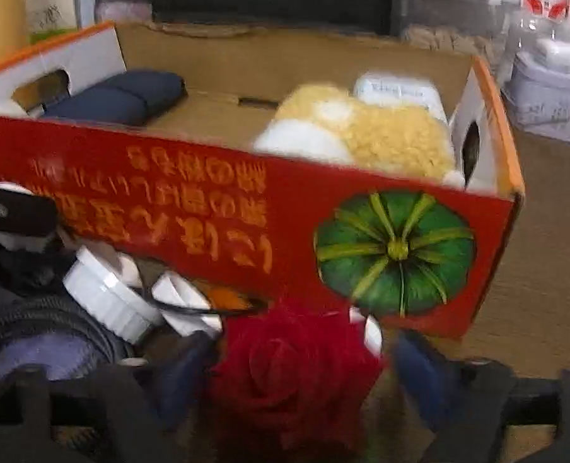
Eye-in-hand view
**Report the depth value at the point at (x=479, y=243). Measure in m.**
Around 0.153 m.

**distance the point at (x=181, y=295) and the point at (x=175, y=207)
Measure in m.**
Around 0.035 m.

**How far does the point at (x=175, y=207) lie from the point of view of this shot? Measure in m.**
Around 0.183 m.

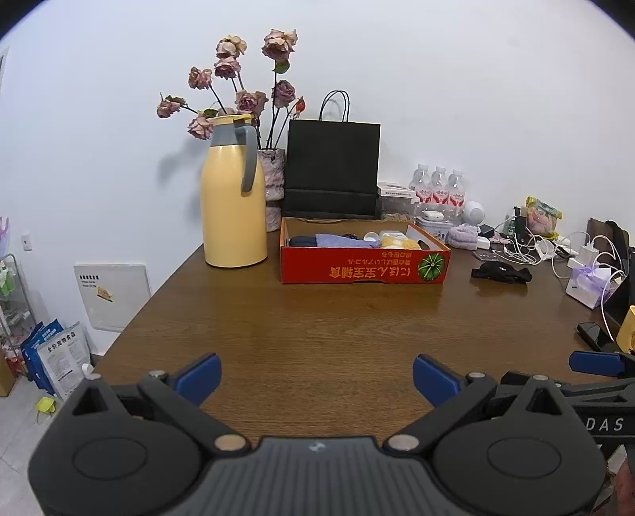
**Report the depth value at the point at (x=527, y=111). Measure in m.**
Around 0.726 m.

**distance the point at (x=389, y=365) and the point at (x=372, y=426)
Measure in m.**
Around 0.099 m.

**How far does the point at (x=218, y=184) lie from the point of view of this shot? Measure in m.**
Around 0.513 m.

